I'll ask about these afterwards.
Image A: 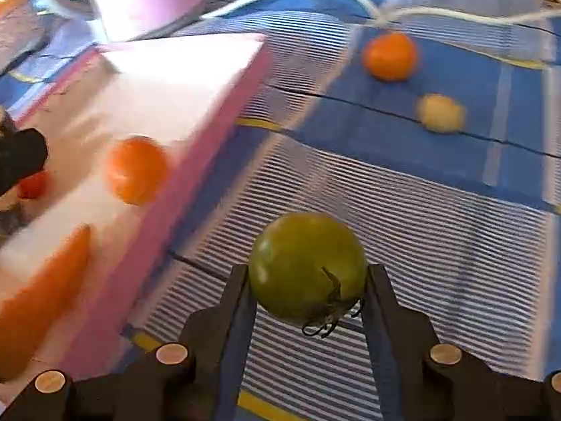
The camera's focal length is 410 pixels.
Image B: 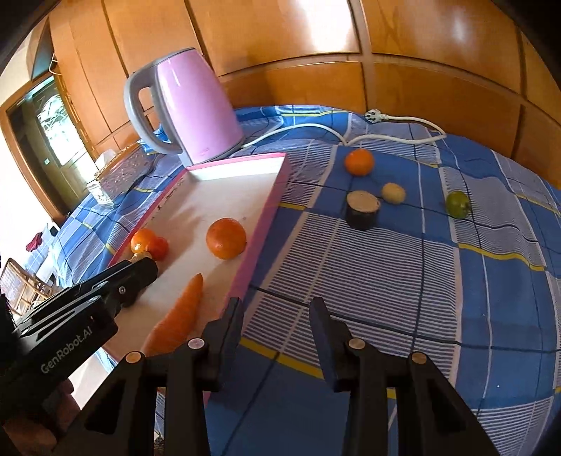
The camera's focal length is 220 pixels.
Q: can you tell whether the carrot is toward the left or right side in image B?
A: left
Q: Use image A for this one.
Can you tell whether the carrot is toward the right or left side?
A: left
